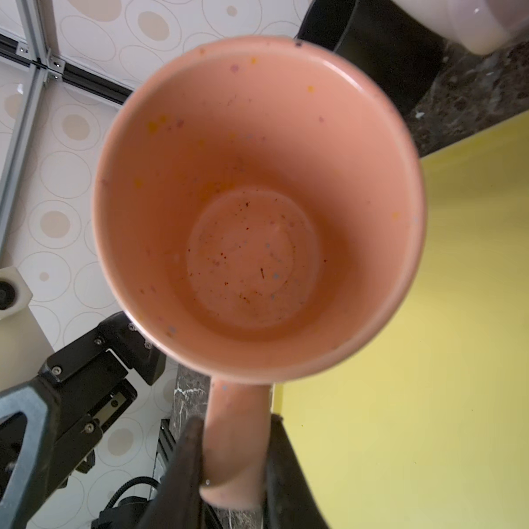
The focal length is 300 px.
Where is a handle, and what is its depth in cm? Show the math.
Pixel: (236, 434)
Endpoints: (203, 441), (267, 447)
Size in pixels = √((267 - 203)² + (447 - 441)²) = 64 px
True size ≈ 1.7 cm
Depth = focal length × true size / size in pixels = 300 × 1.7 / 64 = 8.0 cm
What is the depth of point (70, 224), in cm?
68.9
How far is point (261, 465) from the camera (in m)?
0.08
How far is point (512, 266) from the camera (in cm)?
17.6
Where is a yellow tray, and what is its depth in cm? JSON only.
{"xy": [486, 421], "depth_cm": 17.4}
